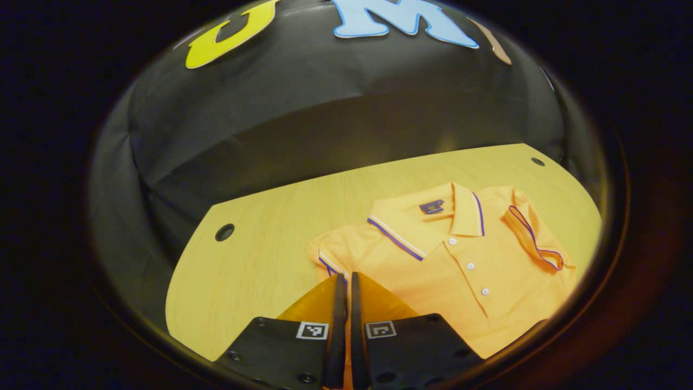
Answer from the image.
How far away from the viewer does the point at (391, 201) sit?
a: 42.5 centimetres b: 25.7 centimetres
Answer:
b
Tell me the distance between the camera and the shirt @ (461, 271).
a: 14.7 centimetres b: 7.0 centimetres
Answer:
a
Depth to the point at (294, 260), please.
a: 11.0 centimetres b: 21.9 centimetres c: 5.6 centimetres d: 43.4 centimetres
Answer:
b
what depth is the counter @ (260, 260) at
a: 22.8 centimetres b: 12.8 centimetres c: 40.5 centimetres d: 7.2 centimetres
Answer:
a
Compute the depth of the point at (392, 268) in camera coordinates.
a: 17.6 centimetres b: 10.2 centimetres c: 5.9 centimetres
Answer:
a
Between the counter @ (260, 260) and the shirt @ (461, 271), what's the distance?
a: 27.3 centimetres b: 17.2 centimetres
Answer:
a
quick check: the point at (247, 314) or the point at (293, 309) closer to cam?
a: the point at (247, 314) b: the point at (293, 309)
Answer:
b
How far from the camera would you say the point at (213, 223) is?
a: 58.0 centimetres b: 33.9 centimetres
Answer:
b
